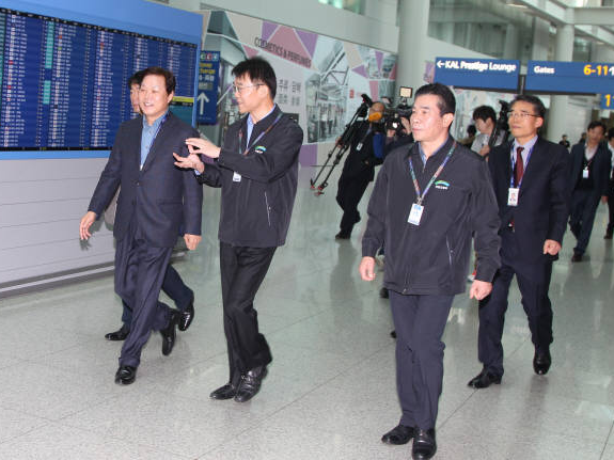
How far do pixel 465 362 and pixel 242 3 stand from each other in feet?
47.3

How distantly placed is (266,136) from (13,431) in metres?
1.72

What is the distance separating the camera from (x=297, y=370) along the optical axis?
4.73m

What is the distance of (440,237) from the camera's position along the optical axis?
3.40 metres

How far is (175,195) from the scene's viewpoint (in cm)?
425

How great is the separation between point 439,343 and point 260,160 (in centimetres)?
111

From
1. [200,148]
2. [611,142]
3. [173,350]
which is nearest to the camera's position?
[200,148]

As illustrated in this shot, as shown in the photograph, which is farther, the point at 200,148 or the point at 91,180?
the point at 91,180

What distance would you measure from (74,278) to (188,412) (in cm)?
289

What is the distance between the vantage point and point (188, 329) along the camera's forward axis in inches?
215

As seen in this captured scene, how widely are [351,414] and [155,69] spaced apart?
1.99 metres

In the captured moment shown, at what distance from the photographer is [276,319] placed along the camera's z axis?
592cm

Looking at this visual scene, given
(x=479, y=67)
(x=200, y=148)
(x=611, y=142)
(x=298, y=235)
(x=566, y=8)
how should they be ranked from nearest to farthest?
(x=200, y=148) < (x=298, y=235) < (x=611, y=142) < (x=479, y=67) < (x=566, y=8)

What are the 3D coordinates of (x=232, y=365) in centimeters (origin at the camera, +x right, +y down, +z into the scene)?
(-37, 68, 415)

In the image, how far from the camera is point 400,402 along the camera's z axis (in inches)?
146

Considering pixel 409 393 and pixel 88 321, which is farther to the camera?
pixel 88 321

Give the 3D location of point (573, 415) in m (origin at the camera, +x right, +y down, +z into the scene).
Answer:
(1.38, 0.96, 4.31)

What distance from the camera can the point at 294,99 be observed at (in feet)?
66.6

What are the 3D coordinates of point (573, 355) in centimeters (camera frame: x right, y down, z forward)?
(176, 83, 552)

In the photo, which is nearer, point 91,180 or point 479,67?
point 91,180

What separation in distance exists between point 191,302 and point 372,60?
19.9 meters

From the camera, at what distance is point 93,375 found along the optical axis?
4326 mm

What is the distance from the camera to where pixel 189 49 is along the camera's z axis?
7.28 metres
